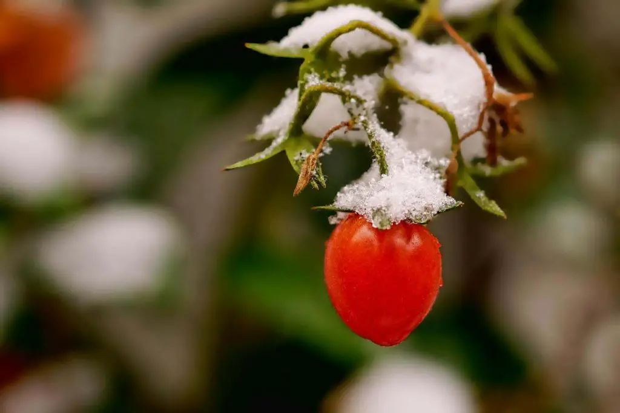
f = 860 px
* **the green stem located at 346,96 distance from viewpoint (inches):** 6.7
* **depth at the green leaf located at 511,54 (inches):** 8.8
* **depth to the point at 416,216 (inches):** 6.7
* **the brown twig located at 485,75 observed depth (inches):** 7.1
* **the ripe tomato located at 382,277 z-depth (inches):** 6.8
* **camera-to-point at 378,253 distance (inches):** 6.8
